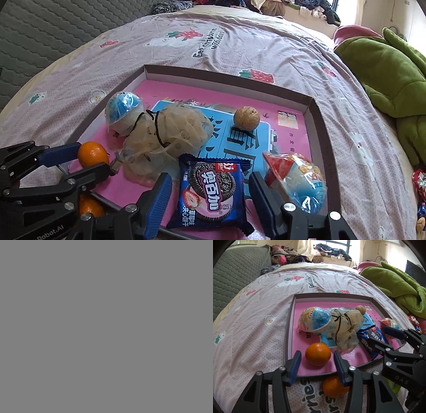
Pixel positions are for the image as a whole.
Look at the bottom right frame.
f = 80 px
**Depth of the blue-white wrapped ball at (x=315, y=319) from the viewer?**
~13.4 centimetres.

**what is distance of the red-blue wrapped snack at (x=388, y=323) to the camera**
~14.3 centimetres.

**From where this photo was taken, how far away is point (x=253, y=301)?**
~24.4 centimetres.

